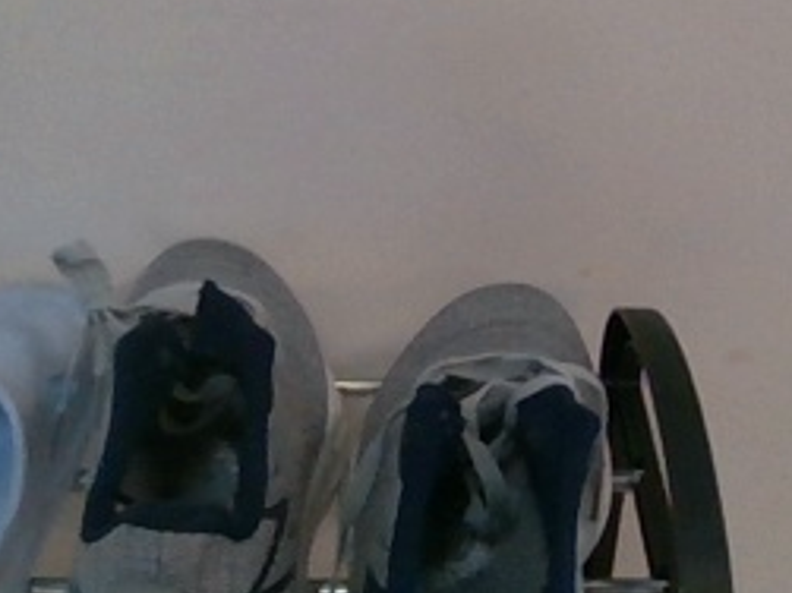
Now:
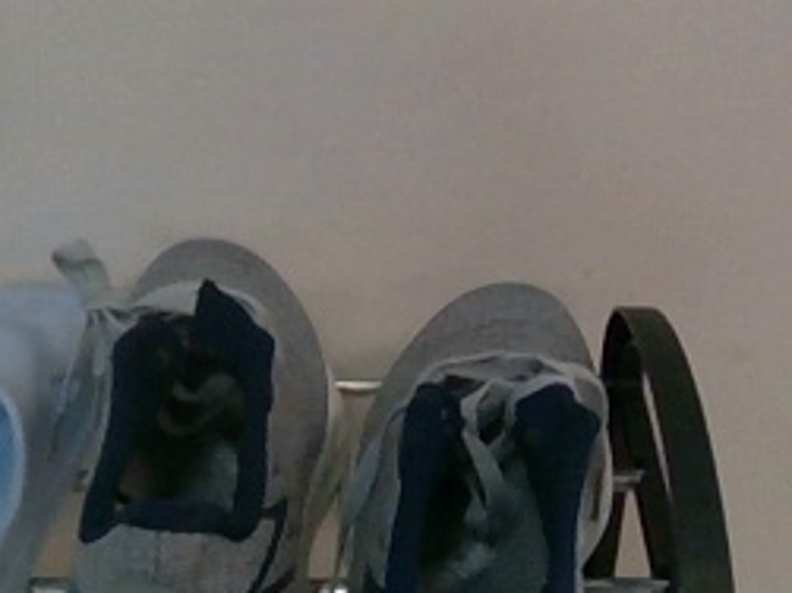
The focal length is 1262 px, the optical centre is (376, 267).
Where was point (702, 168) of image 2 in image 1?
[701, 169]
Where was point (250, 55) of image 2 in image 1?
[251, 55]
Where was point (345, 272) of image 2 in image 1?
[345, 272]
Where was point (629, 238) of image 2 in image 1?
[629, 238]
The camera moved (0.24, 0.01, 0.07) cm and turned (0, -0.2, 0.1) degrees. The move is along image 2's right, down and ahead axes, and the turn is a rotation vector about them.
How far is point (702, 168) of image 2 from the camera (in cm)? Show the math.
Same point in image 1: (701, 169)
Lens distortion: small
Without the rotation = (701, 169) rotated by (0, 0.2, -0.1) degrees = (706, 168)
Disparity in x = 706 - 702 = 4 px, too small to triangulate
Depth ≈ 54.4 cm
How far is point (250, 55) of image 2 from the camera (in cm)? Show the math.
Same point in image 1: (251, 55)
Lens distortion: small
Without the rotation = (251, 55) rotated by (0, 0.2, -0.1) degrees = (255, 55)
Disparity in x = 255 - 250 = 5 px, too small to triangulate
Depth ≈ 52.1 cm
